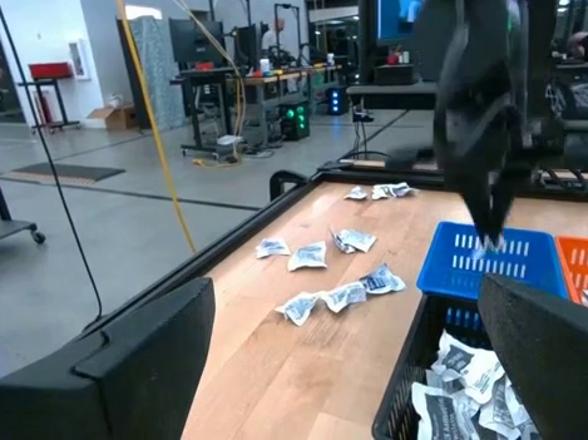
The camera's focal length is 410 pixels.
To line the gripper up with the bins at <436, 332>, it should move 98 mm right and 150 mm down.
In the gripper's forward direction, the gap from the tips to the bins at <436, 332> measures 189 mm.
